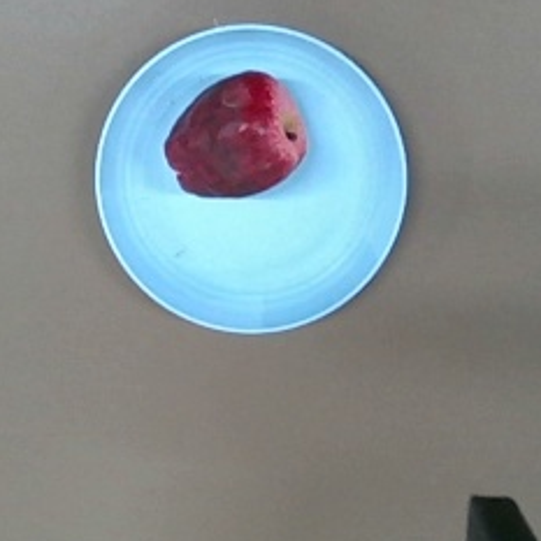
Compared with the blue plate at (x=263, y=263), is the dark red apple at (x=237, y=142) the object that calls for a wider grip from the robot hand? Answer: no
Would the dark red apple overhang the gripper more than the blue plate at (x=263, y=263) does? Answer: no
